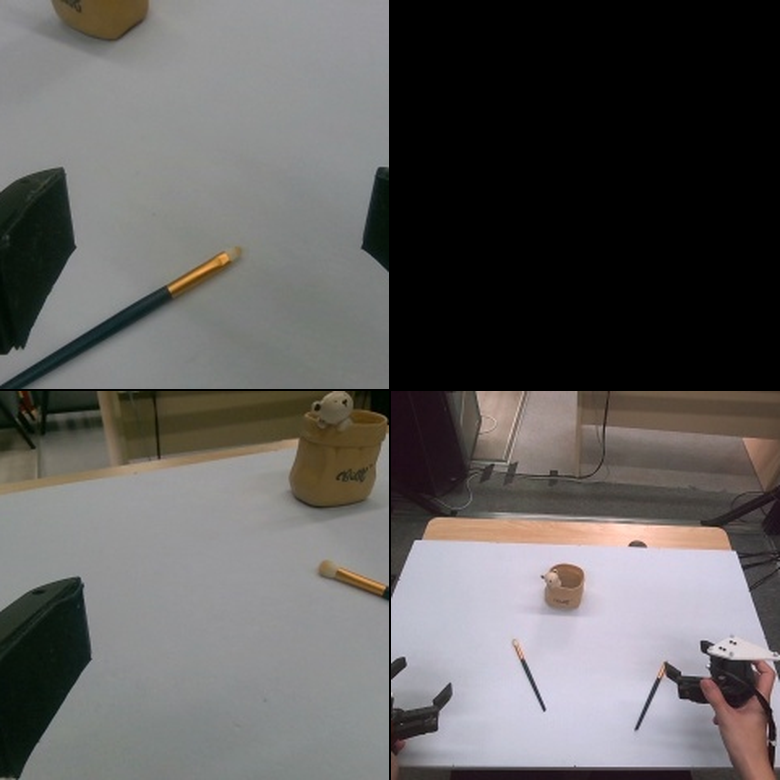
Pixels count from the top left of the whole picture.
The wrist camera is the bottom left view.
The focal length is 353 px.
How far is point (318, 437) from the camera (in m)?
0.315
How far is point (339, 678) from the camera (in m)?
0.186
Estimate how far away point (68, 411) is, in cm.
330.1
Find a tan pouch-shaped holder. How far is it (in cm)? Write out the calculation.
Position in the image: (339, 459)
Endpoints: (299, 441), (376, 460)
Size in pixels = √((376 - 299)² + (460 - 441)²) = 79 px
Real size ≈ 7.5 cm
Distance = focal length · real size / size in pixels = 353 · 7.5 / 79 = 33.5 cm
